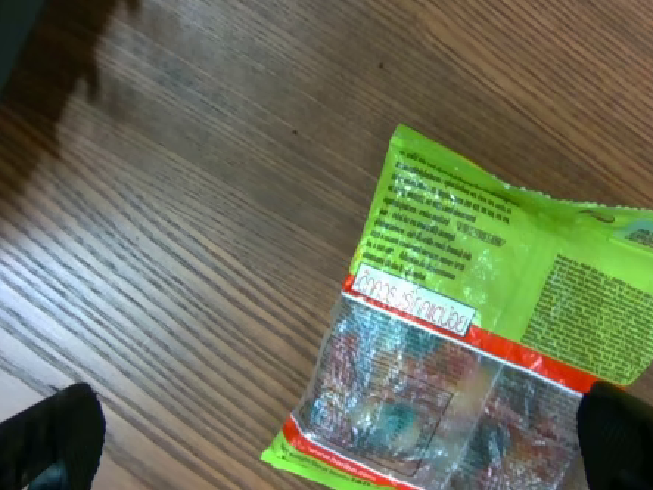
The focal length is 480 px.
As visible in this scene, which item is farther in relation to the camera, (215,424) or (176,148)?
(215,424)

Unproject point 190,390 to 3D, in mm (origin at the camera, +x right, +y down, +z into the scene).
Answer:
(-65, 70, 232)

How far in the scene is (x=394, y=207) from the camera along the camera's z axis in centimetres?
19.3

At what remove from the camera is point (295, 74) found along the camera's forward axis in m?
0.202

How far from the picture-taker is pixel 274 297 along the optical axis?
0.221 m

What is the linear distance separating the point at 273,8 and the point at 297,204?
0.082m

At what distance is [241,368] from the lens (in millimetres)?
228

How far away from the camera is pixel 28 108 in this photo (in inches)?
8.41

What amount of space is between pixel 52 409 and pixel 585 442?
9.8cm

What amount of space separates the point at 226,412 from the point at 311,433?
4.9 cm

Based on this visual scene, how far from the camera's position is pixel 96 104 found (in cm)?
21.1

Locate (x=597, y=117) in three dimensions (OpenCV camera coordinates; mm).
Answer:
(114, -54, 196)

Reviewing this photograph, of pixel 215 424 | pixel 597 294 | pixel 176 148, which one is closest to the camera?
pixel 597 294

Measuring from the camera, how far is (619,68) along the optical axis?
19.2 centimetres

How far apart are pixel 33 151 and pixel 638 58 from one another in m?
0.264

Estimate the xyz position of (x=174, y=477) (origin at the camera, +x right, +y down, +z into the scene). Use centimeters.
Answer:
(-7.6, 11.6, 24.2)

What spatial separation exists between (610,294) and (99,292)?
22.2 centimetres

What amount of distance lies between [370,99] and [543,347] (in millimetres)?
123

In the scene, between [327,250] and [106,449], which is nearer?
[327,250]

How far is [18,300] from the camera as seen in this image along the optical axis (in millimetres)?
231

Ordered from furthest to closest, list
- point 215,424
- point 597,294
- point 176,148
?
point 215,424, point 176,148, point 597,294

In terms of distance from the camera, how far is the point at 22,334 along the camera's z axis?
0.767 ft

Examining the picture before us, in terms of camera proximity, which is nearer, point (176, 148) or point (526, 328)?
point (526, 328)
